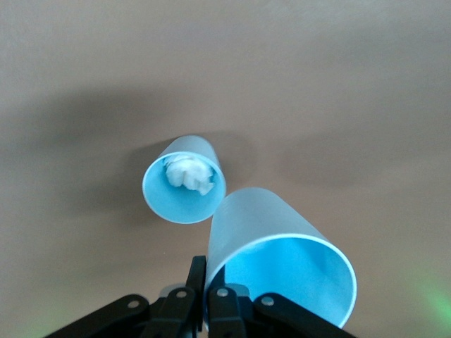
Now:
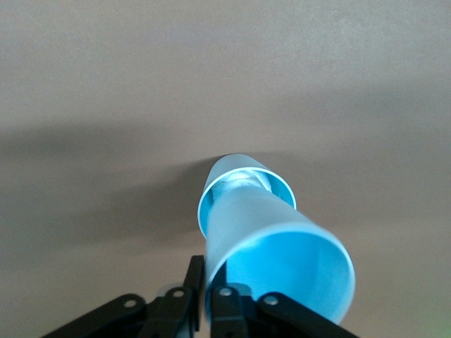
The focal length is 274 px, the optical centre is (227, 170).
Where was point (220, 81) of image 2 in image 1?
[162, 70]
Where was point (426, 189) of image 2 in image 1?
[368, 153]
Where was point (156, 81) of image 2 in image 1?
[106, 76]
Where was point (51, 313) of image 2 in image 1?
[58, 271]
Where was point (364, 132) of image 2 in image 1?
[302, 106]
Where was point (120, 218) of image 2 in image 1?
[98, 194]
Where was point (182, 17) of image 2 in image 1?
[119, 16]
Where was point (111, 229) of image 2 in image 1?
[92, 203]
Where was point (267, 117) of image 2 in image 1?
[209, 99]
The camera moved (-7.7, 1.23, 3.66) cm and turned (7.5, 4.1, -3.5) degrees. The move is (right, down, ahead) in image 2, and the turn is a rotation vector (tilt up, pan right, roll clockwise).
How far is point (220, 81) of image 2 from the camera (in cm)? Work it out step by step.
Same point in image 1: (162, 70)
Lens distortion: small
Without the rotation = (162, 70) rotated by (-7.5, -4.1, 3.5) degrees = (149, 103)
Shift in x = 149 - 220 = -71 px
Pixels from centre = 149 - 227 = -78 px
Depth = (focal length * move right - pixels from centre * move ahead) / shift = (274 * (-7.7) - (-78) * 3.66) / (-71) = (-2109.8 - (-285.48)) / (-71) = -1824.32 / (-71) = 25.7 cm
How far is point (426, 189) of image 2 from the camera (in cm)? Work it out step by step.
Same point in image 1: (368, 153)
Lens distortion: small
Without the rotation = (368, 153) rotated by (-7.5, -4.1, 3.5) degrees = (344, 197)
Shift in x = 344 - 426 = -82 px
Pixels from centre = 344 - 227 = 117 px
Depth = (focal length * move right - pixels from centre * move ahead) / shift = (274 * (-7.7) - 117 * 3.66) / (-82) = (-2109.8 - 428.22) / (-82) = -2538.02 / (-82) = 31.0 cm
